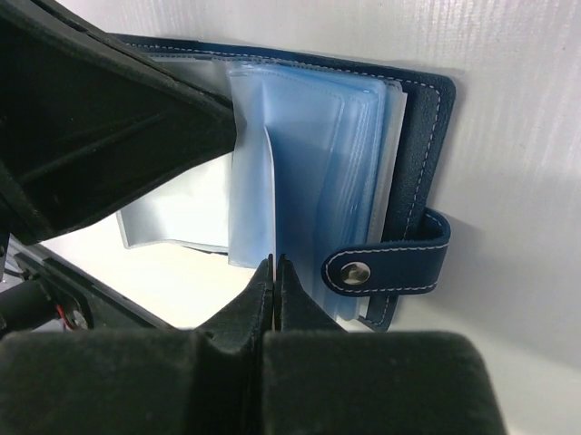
I'm trying to figure out how much farther back the surface at x=226, y=151 is than the surface at x=466, y=90. Any idea?
(a) 0.041 m
(b) 0.021 m
a
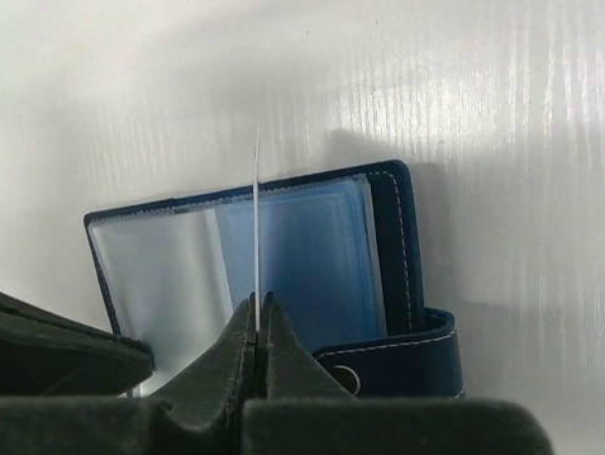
I'm trying to figure out how much farther back the surface at x=286, y=42 is than the surface at x=548, y=410. Any idea?
0.028 m
